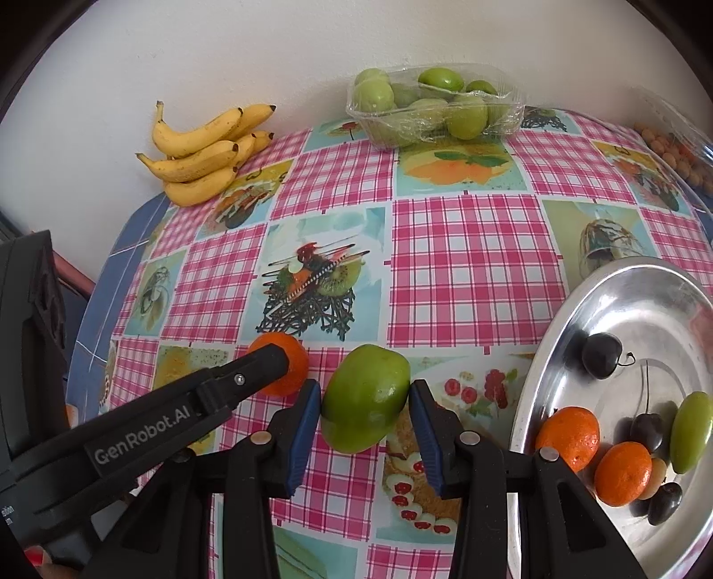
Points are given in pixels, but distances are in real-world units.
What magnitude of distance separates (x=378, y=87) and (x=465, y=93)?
3.33 inches

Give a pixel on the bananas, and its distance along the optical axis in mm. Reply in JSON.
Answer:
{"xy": [199, 155], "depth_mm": 276}

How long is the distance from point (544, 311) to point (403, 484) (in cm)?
13.4

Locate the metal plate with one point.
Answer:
[624, 294]

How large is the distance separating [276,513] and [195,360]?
5.80 inches

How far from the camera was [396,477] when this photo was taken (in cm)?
13.4

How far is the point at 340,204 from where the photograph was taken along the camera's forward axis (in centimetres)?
22.9

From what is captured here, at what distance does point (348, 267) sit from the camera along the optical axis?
0.657 feet

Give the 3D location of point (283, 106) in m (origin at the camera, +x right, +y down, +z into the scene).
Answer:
(-0.113, -0.301, 0.300)

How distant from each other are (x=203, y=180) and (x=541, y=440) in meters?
0.445

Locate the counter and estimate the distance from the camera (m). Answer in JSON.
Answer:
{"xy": [473, 249], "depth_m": 0.176}

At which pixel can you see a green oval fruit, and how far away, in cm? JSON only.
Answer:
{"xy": [368, 396], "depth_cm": 10.6}

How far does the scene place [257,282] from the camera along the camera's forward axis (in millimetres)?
223

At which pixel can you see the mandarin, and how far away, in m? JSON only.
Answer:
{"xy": [296, 365], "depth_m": 0.155}

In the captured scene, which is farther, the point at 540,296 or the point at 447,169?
the point at 447,169

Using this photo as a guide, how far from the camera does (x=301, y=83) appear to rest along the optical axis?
0.888ft

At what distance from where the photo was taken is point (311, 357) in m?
0.180

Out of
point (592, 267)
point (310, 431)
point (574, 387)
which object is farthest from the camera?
point (592, 267)

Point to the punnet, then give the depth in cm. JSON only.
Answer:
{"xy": [433, 108], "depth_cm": 18.9}

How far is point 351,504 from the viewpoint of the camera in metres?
0.133

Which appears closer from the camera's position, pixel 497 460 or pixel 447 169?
pixel 497 460

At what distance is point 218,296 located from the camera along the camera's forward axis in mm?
232

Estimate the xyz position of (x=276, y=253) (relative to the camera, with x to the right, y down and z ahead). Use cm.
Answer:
(-7.4, -5.3, 22.9)
